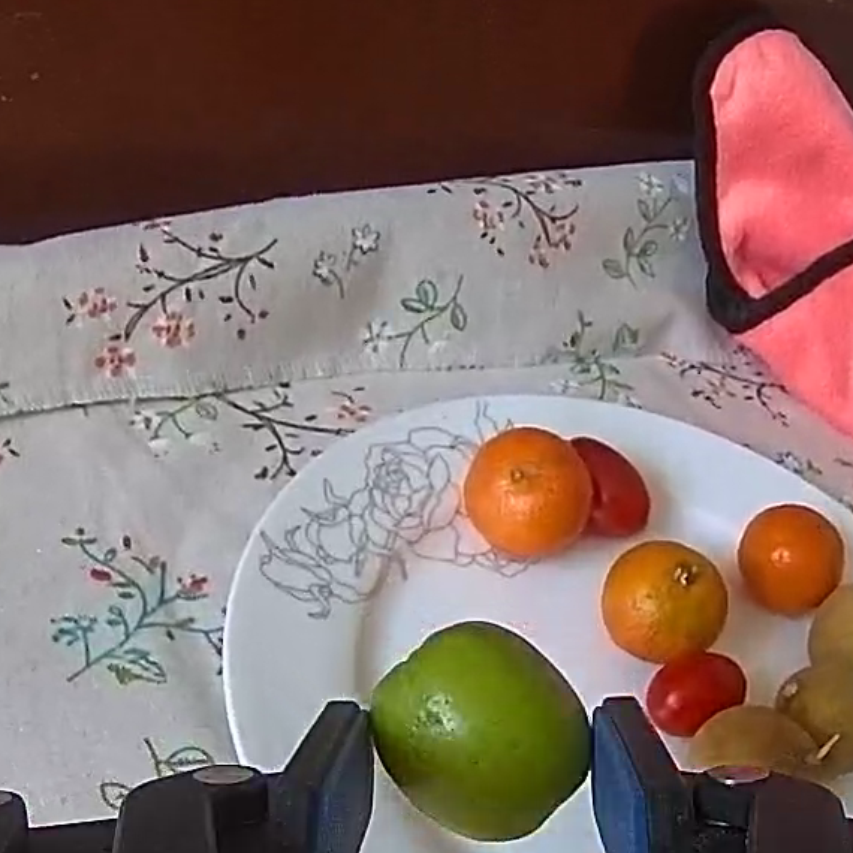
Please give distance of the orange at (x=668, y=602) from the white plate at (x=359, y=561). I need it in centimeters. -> Approximately 7.4 centimeters.
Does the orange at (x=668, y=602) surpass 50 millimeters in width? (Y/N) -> N
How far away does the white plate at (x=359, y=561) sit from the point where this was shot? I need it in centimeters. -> 26.7 centimeters from the camera.
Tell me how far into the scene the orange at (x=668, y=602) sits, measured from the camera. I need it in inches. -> Depth: 10.3 inches.
